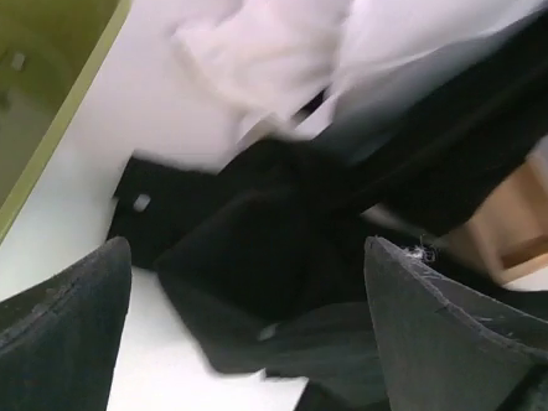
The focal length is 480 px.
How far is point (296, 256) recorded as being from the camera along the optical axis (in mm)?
454

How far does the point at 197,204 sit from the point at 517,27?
317mm

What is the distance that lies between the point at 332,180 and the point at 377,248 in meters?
0.36

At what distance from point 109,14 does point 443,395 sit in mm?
390

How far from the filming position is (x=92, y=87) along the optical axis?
488 millimetres

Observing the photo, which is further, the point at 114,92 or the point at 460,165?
the point at 114,92

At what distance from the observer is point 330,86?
1.808 ft

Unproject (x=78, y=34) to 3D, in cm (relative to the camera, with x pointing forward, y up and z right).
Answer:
(41.5, 15.2, -17.3)

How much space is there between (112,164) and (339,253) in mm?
242

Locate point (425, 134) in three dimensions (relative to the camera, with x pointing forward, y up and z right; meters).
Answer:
(0.414, 0.061, 0.129)

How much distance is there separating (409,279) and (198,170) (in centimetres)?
41.1

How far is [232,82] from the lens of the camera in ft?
1.83

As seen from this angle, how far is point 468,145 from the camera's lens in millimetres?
422

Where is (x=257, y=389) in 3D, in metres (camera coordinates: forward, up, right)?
(0.448, -0.169, -0.016)

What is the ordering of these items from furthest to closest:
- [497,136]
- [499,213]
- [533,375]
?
[499,213] → [497,136] → [533,375]

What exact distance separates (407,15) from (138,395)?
408 mm

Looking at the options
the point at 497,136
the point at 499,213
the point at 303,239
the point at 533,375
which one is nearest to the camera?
the point at 533,375

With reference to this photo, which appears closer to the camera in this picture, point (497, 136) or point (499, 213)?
point (497, 136)

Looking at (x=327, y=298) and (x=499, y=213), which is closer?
(x=327, y=298)

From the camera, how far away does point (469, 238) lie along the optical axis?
0.63 metres

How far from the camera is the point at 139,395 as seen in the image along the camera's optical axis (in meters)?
0.40

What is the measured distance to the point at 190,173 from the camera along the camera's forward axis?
49.5 cm

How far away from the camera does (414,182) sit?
0.48 metres
